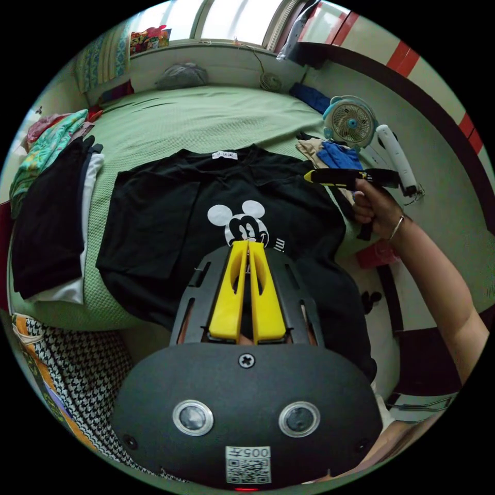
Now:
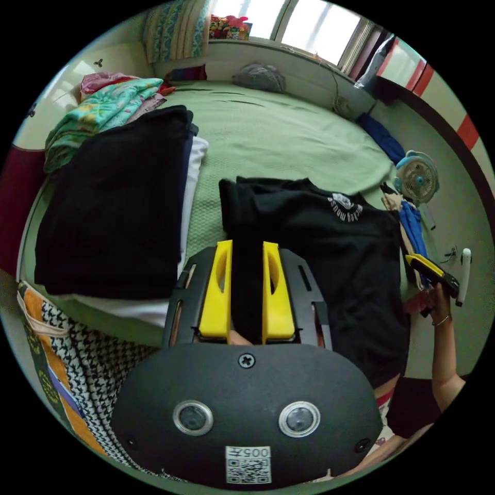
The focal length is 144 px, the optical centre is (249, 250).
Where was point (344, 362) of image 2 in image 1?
on the gripper
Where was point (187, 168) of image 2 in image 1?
[84, 181]
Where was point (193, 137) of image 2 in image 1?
[92, 155]
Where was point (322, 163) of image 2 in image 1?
[215, 132]
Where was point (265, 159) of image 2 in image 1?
[150, 149]
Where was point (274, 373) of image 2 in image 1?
on the gripper
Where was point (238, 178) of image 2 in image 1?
[119, 173]
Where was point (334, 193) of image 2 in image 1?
[215, 152]
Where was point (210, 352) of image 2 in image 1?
on the gripper
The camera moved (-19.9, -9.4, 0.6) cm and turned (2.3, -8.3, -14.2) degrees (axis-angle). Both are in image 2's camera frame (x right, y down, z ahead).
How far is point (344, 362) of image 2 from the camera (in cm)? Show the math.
Match in image 1: it moves with the camera, so can't triangulate
Depth ~ 4.3 cm
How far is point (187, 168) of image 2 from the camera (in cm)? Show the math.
Match in image 1: (84, 181)
Lens distortion: too large to triangulate
Depth ~ 22.8 cm
